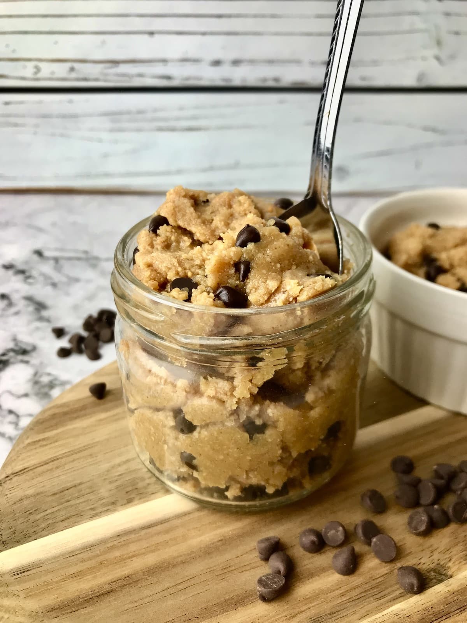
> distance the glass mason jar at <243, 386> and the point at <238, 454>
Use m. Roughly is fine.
I get 0.02 m.
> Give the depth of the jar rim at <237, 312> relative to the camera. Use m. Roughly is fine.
The depth is 0.25 m.
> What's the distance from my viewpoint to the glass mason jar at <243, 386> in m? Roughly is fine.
That's 0.25 m.
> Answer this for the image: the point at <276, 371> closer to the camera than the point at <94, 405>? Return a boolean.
true
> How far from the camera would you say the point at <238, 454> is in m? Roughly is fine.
About 0.26 m from the camera.
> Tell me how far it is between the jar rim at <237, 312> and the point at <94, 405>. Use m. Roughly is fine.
The distance is about 0.11 m.
